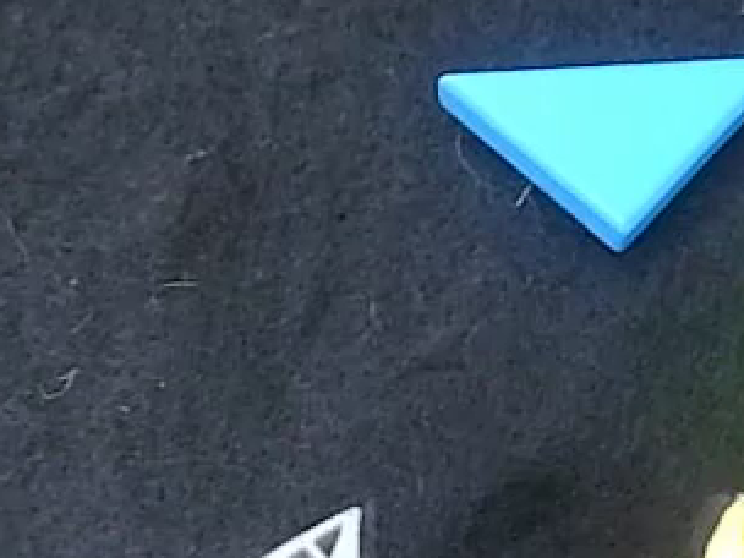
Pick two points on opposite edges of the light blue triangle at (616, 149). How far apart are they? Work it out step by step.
Real span ≈ 2.6 cm
Edges: (612, 65), (622, 251)
Apparent span = sqrt((622 - 612)^2 + (251 - 65)^2) = 186 px
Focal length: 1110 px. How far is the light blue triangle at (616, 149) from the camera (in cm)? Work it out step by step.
Distance = focal length * real span / apparent span = 1110 * 2.6 / 186 = 15.5 cm
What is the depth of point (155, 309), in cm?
15.9
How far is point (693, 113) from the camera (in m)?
0.151
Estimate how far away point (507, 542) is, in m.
0.150
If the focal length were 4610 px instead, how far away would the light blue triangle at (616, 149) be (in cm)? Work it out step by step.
Distance = focal length * real span / apparent span = 4610 * 2.6 / 186 = 64.4 cm
